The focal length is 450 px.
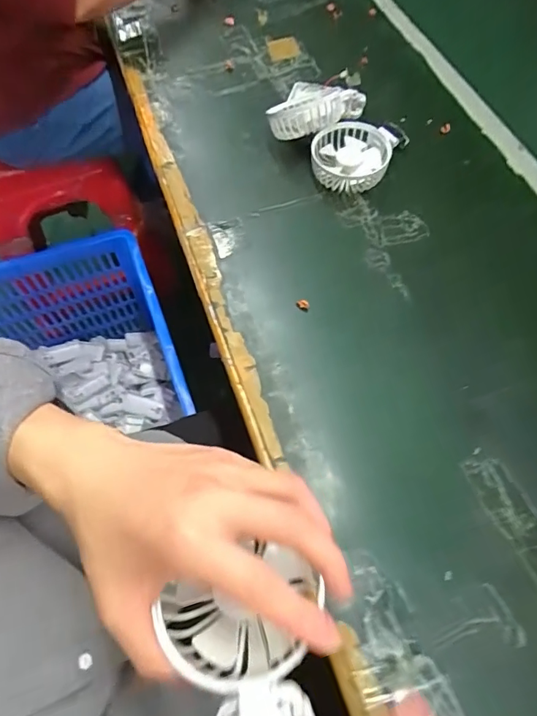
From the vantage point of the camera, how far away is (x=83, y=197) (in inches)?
37.07

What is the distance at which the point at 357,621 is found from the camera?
0.342 m

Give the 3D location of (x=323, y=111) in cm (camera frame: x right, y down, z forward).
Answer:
(6.4, -28.6, 52.8)

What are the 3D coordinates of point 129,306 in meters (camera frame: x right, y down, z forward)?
(-0.328, -0.121, 1.073)

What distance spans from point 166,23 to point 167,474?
2.451 feet

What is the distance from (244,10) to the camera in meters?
0.682

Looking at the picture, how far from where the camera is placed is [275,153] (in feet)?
1.813

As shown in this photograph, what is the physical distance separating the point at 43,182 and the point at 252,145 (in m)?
0.522

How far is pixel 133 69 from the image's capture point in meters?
0.630

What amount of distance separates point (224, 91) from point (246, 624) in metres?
0.630

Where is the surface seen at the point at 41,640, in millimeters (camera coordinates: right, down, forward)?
(-174, 217, 349)

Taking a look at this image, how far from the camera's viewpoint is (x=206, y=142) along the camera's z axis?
58.4 cm

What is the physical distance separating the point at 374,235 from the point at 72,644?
0.478 metres

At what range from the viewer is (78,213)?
1299 millimetres

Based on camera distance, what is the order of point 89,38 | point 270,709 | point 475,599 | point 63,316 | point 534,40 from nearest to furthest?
point 270,709 → point 475,599 → point 89,38 → point 63,316 → point 534,40

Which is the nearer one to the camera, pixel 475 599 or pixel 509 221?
pixel 475 599

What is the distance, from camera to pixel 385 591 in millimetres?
350

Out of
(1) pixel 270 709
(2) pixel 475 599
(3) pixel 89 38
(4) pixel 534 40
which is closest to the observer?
(1) pixel 270 709

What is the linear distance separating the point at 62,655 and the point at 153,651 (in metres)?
0.191

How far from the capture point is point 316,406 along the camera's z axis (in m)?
0.423

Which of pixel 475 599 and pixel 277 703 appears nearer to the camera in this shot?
pixel 277 703

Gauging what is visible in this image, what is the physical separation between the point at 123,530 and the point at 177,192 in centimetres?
42.9

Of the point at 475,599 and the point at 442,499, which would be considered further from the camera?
the point at 442,499
